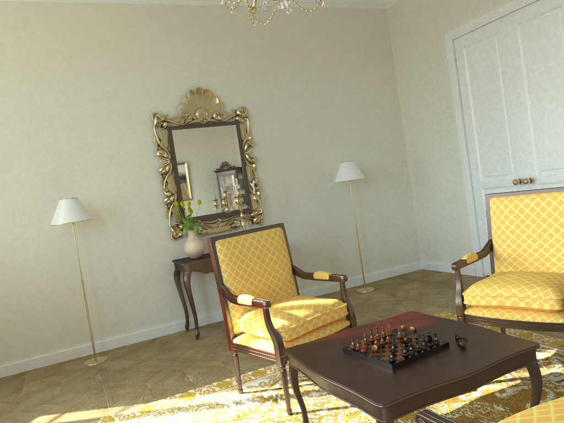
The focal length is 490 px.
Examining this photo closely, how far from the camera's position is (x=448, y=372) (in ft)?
6.63

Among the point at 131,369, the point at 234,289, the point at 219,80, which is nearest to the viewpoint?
the point at 234,289

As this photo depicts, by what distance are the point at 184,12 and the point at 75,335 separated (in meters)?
3.56

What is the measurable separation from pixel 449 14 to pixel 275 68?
2048mm

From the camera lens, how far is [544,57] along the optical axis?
457 centimetres

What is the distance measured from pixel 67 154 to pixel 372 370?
12.7 feet

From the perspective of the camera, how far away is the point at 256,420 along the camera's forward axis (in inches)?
114

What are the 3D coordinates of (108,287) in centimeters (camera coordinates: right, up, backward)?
(-176, -77, -495)

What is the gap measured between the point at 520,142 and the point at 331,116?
2.18 metres

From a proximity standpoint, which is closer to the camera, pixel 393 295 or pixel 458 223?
pixel 393 295

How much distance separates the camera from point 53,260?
4.75 m

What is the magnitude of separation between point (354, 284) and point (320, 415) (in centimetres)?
337

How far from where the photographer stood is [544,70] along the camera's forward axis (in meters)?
4.59

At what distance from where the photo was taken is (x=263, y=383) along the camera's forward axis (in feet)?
11.3

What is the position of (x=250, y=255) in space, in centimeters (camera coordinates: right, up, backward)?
(-22, -31, -344)

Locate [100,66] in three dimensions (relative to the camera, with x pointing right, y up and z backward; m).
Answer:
(-1.84, 1.47, -4.96)

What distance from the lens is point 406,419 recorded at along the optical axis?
2654 millimetres

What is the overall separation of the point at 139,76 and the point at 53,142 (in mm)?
1111

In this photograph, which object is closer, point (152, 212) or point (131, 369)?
point (131, 369)

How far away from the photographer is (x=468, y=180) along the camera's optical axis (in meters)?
5.60

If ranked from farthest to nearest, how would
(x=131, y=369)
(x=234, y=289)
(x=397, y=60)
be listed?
(x=397, y=60) → (x=131, y=369) → (x=234, y=289)

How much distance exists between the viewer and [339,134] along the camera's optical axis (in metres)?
6.11

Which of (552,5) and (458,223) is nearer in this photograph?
(552,5)
